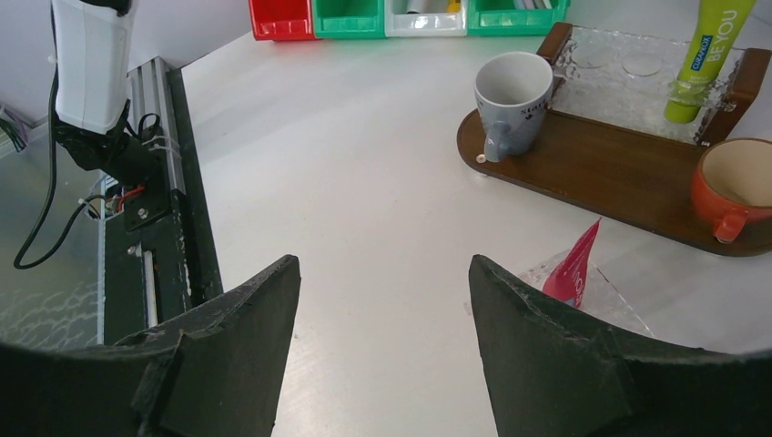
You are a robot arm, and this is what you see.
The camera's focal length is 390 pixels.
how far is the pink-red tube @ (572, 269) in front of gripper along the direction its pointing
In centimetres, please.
4.7 centimetres from the fingertips.
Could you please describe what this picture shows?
A gripper's two dark fingers are over a white table that holds two mugs and a green tube on a brown wooden rack, a pink-red item on a clear sheet, and a row of coloured bins, with robotic equipment on the left.
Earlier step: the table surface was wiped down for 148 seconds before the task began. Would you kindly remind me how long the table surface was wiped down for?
It was wiped down for 148 seconds.
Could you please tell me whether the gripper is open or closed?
The gripper is open.
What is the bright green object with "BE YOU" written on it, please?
A squeeze tube
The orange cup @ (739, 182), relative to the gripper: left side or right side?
Right, judging by the image.
